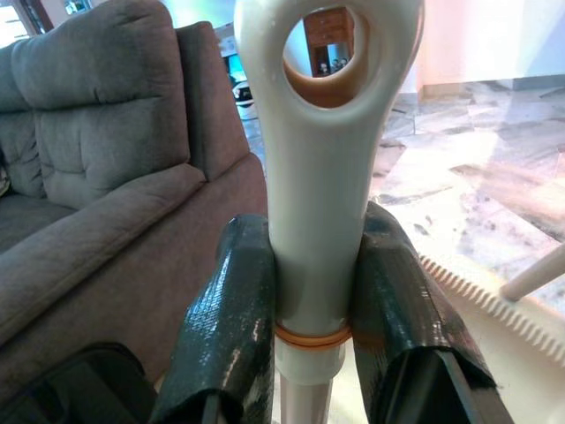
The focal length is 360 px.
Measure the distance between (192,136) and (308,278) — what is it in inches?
34.72

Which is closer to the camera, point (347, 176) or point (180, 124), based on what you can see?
point (347, 176)

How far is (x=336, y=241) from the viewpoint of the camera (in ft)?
0.238

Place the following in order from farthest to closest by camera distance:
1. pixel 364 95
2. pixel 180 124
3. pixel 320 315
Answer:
1. pixel 180 124
2. pixel 320 315
3. pixel 364 95

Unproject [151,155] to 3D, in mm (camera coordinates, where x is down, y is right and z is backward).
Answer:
(-128, -313, -850)

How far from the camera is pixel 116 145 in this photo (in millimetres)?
859

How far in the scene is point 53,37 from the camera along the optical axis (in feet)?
2.856

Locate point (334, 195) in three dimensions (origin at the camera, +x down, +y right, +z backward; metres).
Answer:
(-0.003, 0.009, -0.067)

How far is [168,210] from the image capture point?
0.826 m

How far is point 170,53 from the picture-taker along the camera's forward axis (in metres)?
0.830

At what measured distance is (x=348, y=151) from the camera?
6.2 centimetres

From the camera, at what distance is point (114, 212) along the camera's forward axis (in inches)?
30.47

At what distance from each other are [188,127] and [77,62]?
0.285 m

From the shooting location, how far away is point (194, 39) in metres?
0.875

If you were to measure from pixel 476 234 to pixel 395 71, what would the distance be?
1.274 metres

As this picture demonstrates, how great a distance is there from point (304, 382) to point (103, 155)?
92.4 centimetres

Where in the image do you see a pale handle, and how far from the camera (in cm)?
(321, 177), 6.4 cm

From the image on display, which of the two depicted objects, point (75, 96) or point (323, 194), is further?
point (75, 96)
